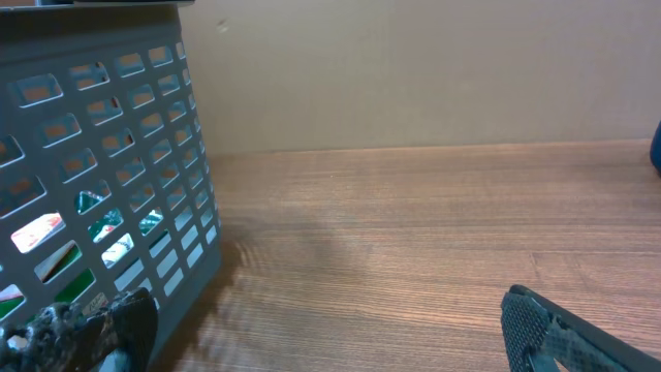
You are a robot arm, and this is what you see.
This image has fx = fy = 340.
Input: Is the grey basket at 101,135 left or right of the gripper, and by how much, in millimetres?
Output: left 147 millimetres
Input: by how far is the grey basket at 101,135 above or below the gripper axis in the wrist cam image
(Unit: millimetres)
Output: up 7 millimetres
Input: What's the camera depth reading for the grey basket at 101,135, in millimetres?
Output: 213 millimetres
